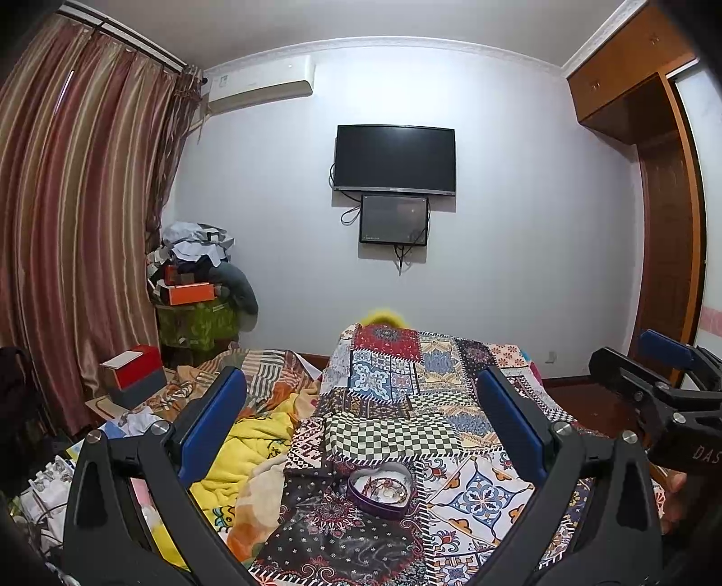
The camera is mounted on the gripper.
* **the point at <472, 240> range from camera (feet):** 5.2
* **the point at <533, 304> compared to the point at <506, 494>, nearer:** point at <506, 494>
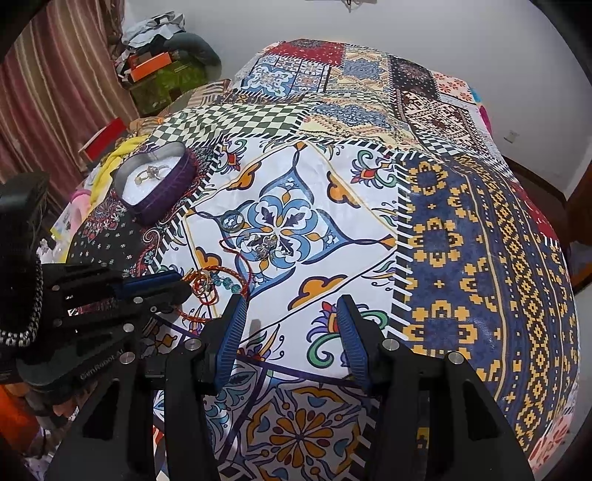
* **the point at <202, 238> range from camera (feet):** 0.6
* **the point at <240, 424> compared to the point at <232, 72>, nearer:** point at <240, 424>
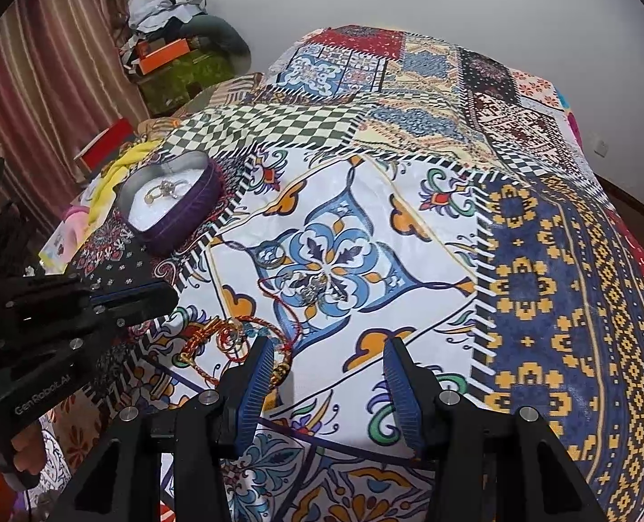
* **the point at <139, 96> range from camera (feet):** 4.0
* **the point at <327, 437> compared to the point at <384, 126>, nearer:** point at <327, 437>
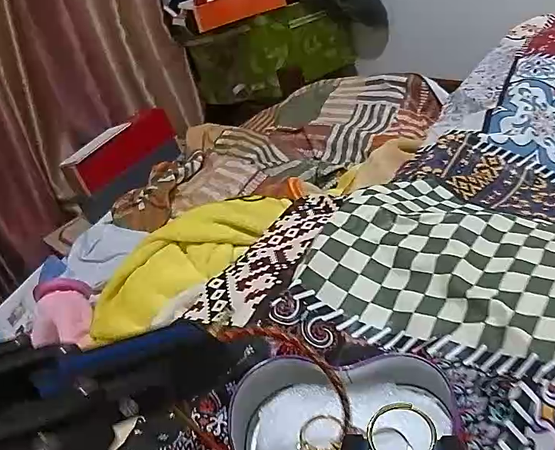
* **the point at <536, 379> range from camera (feet):** 0.6
